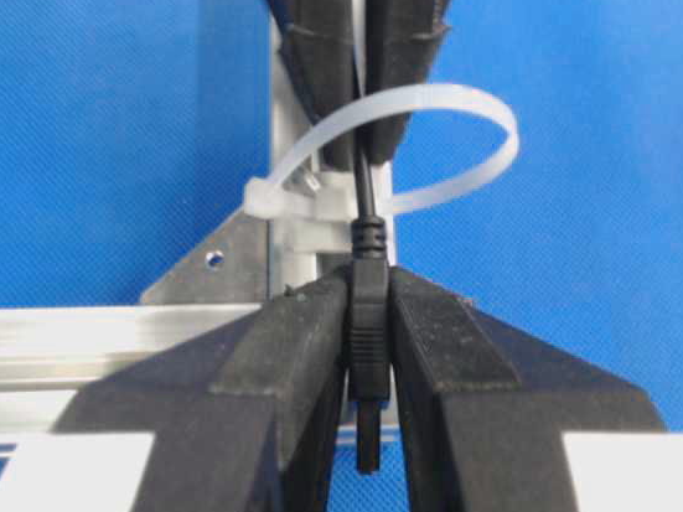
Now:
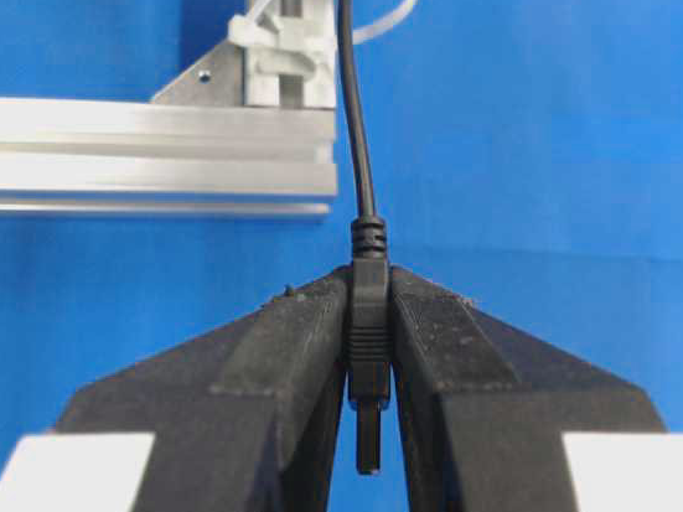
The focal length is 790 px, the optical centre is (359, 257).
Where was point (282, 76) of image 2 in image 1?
[320, 254]
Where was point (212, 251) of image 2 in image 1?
hidden
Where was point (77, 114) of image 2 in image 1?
[35, 327]
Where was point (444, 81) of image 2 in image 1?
[544, 235]
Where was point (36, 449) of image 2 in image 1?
on the gripper
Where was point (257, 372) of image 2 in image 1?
on the gripper
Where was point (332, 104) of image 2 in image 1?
hidden
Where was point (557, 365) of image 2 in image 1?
on the gripper
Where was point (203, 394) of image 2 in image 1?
on the gripper
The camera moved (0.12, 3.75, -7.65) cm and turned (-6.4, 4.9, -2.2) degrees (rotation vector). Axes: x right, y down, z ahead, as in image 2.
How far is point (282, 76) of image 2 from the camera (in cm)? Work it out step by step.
Same point in image 1: (320, 254)
Lens distortion: small
Without the rotation = (320, 254) rotated by (6.4, -4.9, 2.2) degrees = (253, 162)
Disparity in y = 162 - 76 = 86 px
Pixels from centre = 162 - 257 = -95 px
Depth = (focal length * move down - pixels from centre * move ahead) / disparity = (790 * 3.75 - (-95) * (-7.65)) / 86 = (2962.5 - 726.75) / 86 = 2235.75 / 86 = 26.0 cm
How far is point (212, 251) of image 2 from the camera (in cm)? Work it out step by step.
Same point in image 1: hidden, so can't triangulate
Depth by eye: about 26.5 cm
